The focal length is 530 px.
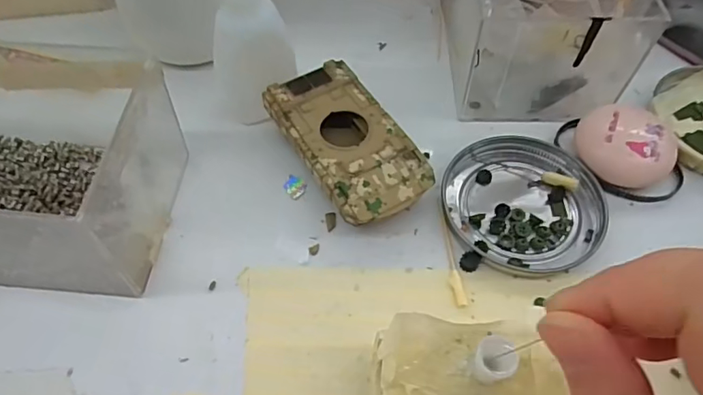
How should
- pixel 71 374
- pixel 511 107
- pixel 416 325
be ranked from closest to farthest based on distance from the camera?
pixel 416 325 → pixel 71 374 → pixel 511 107

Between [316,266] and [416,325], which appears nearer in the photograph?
[416,325]

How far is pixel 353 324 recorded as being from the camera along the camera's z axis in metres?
0.237

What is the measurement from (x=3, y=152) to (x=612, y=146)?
316 millimetres

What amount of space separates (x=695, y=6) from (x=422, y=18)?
0.182 meters

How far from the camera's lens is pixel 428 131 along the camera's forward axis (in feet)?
1.014

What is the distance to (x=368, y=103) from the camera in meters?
0.280

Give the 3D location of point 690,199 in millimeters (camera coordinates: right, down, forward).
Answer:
(174, 1, 274)

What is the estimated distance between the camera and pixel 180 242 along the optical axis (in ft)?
0.852

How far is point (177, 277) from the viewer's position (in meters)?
0.249

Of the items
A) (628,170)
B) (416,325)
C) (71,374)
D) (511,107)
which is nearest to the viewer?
(416,325)

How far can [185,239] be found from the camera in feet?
0.856

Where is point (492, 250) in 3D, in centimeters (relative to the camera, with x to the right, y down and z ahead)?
(6.8, 2.6, 25.8)

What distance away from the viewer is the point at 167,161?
28.4cm

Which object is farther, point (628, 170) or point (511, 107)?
point (511, 107)

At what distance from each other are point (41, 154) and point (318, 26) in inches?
6.95

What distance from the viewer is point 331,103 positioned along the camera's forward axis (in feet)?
0.920

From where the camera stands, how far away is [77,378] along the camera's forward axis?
226mm

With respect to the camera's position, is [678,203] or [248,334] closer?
[248,334]

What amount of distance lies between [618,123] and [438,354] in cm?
16.0

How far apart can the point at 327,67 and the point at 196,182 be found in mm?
95

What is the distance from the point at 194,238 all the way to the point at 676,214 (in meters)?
0.243

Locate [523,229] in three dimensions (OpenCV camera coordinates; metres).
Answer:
(0.084, 0.016, 0.261)
